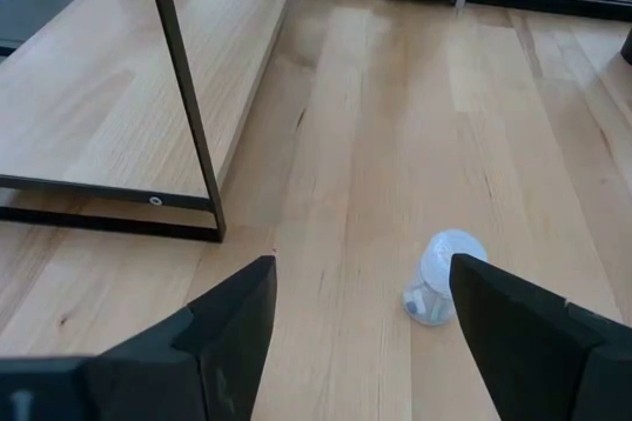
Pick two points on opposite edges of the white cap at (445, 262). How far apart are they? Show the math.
True size ≈ 3.6 cm
Edge pixels: (426, 283), (472, 236)
Size in the image = √((472 - 426)² + (283 - 236)²) = 66 px
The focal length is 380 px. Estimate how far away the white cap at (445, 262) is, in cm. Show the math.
Depth = focal length · true size / size in the image = 380 · 3.6 / 66 = 20.7 cm
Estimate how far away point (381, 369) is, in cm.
21.8
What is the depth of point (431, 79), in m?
0.405
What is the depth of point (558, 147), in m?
0.351
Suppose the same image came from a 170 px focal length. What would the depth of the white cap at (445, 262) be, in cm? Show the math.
Depth = focal length · true size / size in the image = 170 · 3.6 / 66 = 9.3 cm
